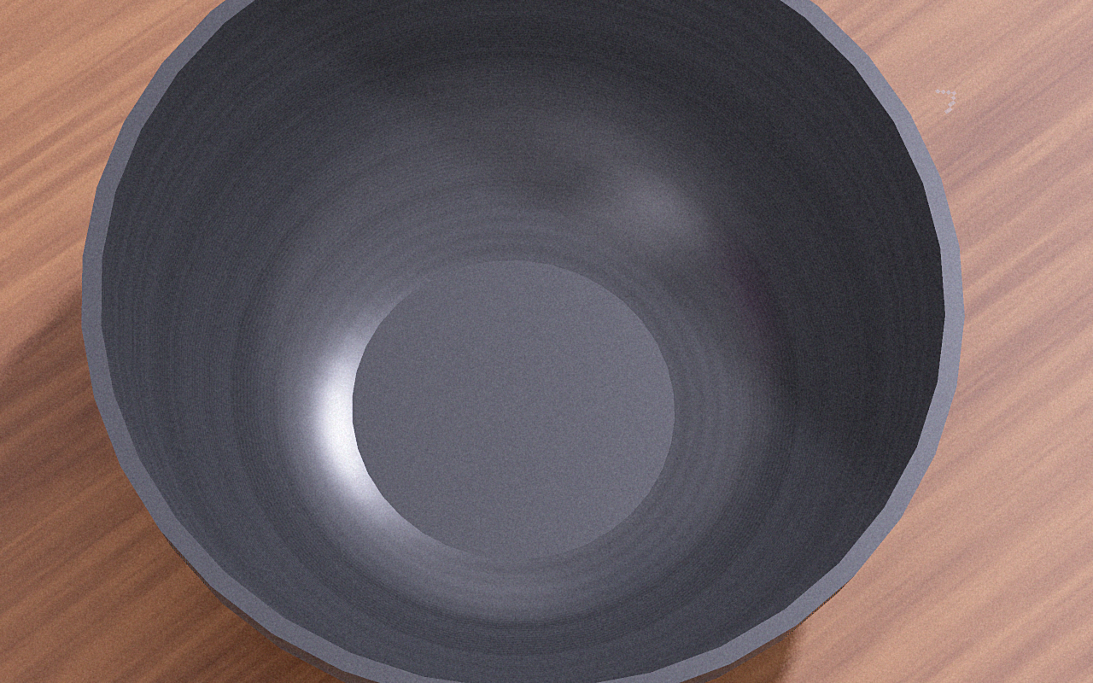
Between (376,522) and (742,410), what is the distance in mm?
63

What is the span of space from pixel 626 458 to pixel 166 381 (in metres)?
0.078

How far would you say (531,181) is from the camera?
2.290 feet

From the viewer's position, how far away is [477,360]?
2.260 feet

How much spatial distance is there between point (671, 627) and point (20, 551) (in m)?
0.107

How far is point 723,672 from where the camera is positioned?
0.625m

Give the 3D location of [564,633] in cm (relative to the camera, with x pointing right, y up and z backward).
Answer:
(0.3, -4.6, -66.5)

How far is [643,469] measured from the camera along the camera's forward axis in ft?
2.239

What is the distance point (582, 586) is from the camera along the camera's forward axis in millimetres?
673

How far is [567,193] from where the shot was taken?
27.48 inches

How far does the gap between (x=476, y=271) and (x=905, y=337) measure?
7.8 centimetres

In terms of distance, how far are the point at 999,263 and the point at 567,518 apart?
8.8cm

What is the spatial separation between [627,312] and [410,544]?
0.055 metres

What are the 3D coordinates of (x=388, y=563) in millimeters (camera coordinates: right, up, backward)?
(-26, -36, -673)

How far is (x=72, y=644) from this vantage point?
0.671m

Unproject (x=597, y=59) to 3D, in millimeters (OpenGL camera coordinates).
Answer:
(8, 46, -688)

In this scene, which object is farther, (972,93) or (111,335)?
(972,93)

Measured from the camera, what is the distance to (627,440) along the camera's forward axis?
2.246ft

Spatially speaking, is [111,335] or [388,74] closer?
[111,335]

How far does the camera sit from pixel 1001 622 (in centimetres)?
67.9
